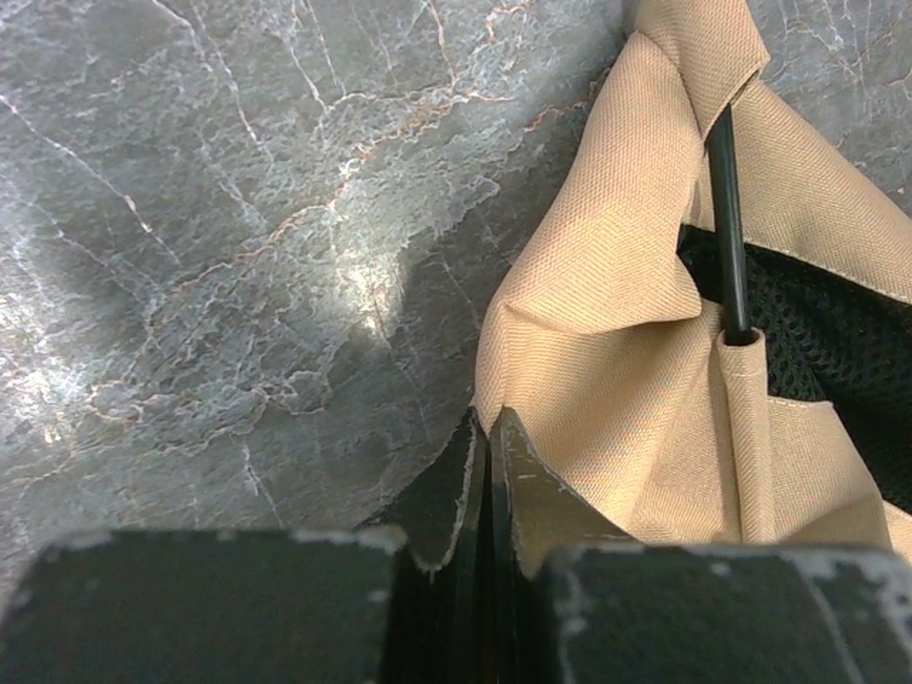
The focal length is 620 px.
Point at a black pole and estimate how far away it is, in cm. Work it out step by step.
Position in the image: (720, 141)
Edges: (717, 120), (740, 345)
Size in pixels = sqrt((740 - 717)**2 + (345 - 120)**2) = 226 px
Physical size ~ 5.5 cm
Depth = focal length * physical size / size in pixels = 620 * 5.5 / 226 = 15.1 cm
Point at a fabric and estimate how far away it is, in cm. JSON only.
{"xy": [707, 462], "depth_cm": 16.5}
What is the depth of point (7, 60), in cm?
9.9
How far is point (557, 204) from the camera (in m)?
0.137
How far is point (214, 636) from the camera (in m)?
0.030
